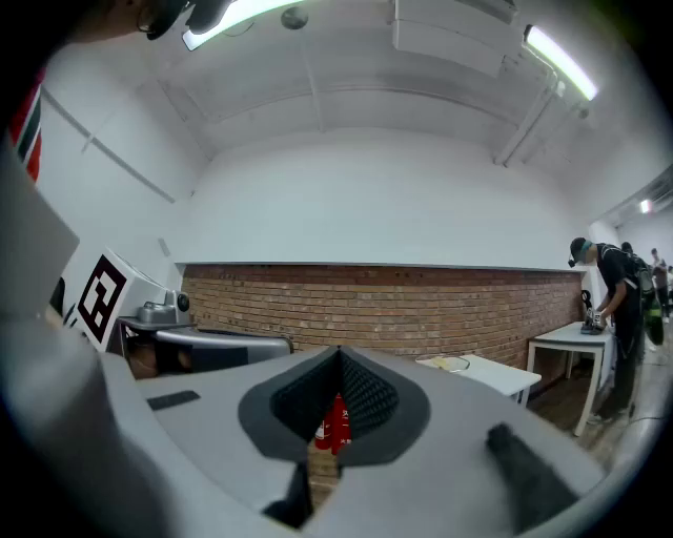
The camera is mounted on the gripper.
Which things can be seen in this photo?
The photo shows white tables, a brick lower wall, a white upper wall, ceiling lights, people, red objects on the floor, and a black-and-white square marker.
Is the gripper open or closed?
It appears to be slightly open.
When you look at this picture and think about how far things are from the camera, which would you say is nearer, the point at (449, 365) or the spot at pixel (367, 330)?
the point at (449, 365)
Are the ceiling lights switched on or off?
The ceiling lights are switched on.
